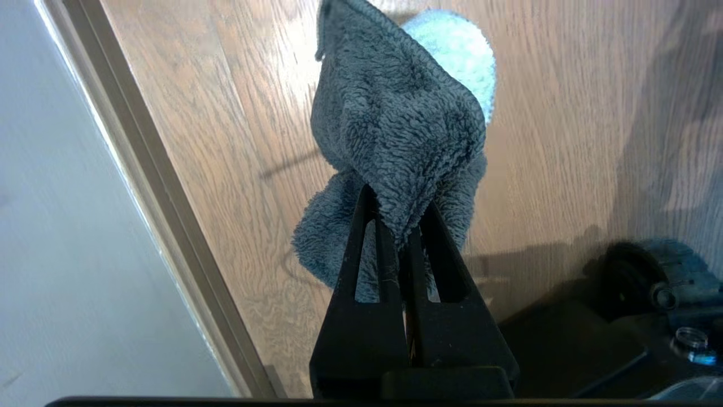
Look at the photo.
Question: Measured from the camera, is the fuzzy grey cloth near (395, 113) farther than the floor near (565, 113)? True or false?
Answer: False

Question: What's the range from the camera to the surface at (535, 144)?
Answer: Approx. 48.9 centimetres

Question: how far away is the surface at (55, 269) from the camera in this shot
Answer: Approx. 33.9 centimetres

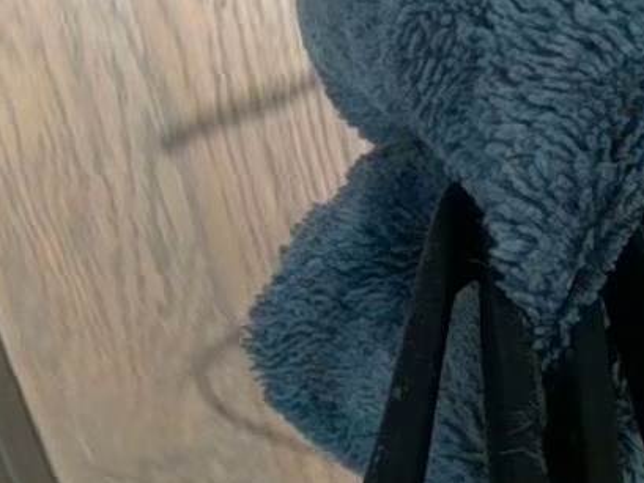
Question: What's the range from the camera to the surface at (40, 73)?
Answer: Approx. 51.1 centimetres

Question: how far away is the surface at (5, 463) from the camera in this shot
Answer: Approx. 56.3 centimetres

